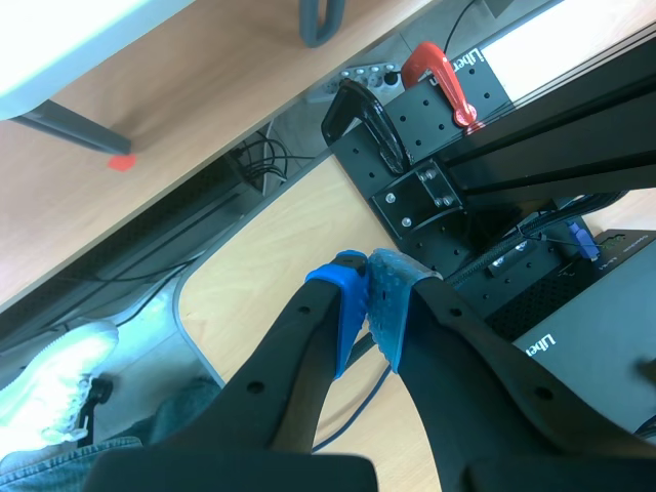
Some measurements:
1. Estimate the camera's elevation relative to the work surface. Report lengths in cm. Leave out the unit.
43.0
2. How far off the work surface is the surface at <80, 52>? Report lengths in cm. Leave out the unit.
21.2
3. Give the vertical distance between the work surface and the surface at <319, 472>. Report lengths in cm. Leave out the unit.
38.6
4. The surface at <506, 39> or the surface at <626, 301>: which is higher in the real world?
surface at <626, 301>
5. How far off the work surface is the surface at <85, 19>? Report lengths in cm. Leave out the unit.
22.0
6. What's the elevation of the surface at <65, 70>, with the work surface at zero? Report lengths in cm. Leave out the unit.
20.7
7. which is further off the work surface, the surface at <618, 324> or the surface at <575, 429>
surface at <575, 429>
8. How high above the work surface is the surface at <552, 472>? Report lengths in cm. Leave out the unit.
38.6
